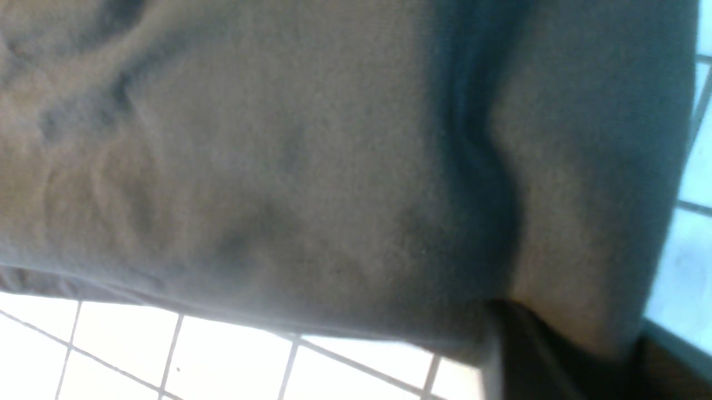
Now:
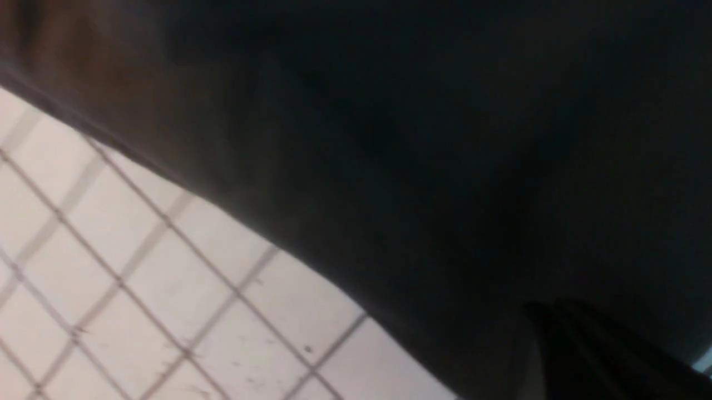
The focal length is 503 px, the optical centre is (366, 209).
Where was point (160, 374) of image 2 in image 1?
out of view
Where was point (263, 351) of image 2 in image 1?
out of view
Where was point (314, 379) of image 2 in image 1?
out of view
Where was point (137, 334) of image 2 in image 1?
out of view
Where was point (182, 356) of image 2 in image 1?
out of view
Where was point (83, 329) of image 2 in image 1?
out of view
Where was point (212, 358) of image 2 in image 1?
out of view
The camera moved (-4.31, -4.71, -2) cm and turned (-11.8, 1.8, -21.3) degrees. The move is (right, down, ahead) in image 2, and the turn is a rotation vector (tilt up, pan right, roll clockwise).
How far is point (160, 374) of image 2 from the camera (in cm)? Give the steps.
Same point in image 1: out of view, so can't triangulate
Estimated depth ≈ 22.9 cm
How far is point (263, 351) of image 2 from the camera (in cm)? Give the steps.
Same point in image 1: out of view, so can't triangulate
Estimated depth ≈ 21.1 cm
